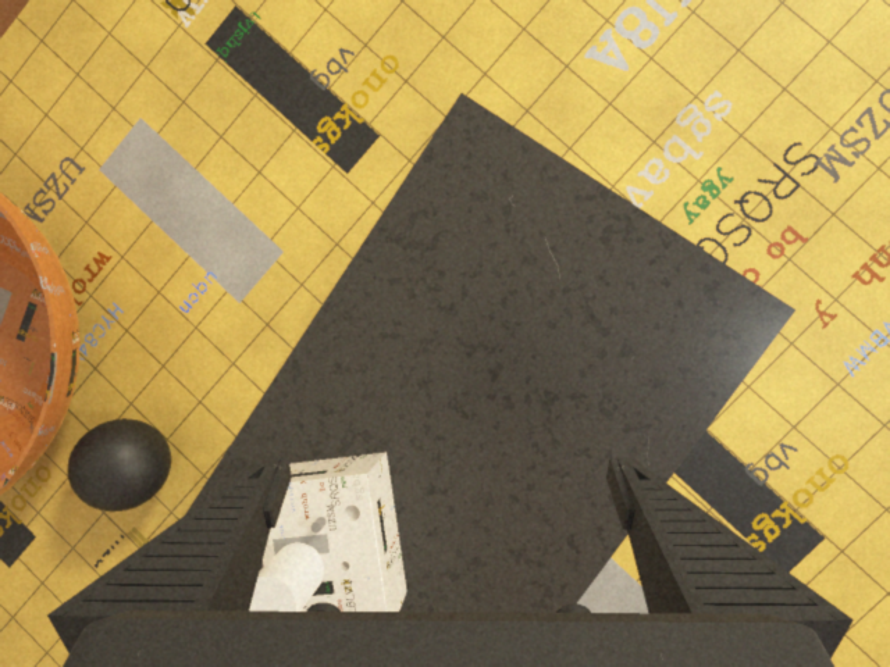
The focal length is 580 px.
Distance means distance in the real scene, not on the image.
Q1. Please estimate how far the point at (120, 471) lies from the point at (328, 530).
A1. 5.1 inches

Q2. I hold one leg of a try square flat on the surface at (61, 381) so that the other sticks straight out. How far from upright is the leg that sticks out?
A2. 81°

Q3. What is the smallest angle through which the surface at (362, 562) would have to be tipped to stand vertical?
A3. 90°

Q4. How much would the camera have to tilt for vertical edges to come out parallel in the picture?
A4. 83°

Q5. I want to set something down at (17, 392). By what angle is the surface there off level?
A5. 0°

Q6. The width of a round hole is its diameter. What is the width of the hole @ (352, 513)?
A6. 0.4 inches

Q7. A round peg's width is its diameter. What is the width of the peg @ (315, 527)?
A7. 0.2 inches

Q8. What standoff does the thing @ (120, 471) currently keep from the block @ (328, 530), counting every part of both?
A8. 2.7 inches

